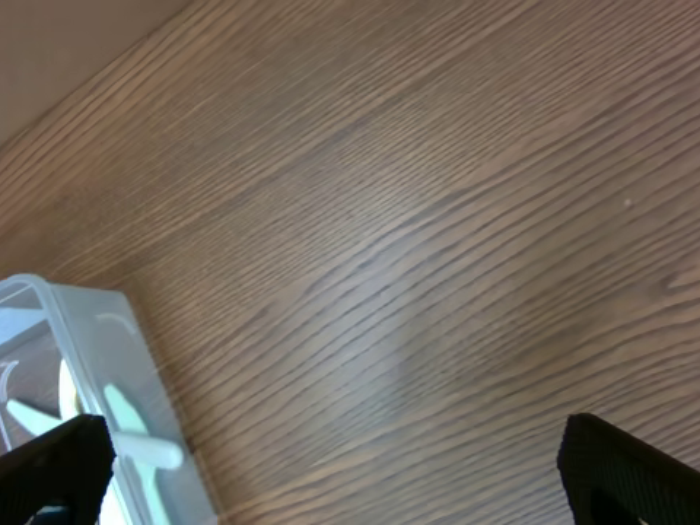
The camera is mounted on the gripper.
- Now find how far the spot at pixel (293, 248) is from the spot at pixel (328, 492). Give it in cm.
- Approximately 18.1cm.
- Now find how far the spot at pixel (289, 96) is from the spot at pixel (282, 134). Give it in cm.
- Approximately 3.0cm.
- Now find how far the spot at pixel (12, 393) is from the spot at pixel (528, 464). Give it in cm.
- Approximately 42.4cm.
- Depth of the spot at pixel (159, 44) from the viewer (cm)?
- Approximately 39.5cm.
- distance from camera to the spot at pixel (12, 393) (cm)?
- Approximately 40.1cm.
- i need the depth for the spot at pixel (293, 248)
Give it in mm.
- Approximately 360mm.
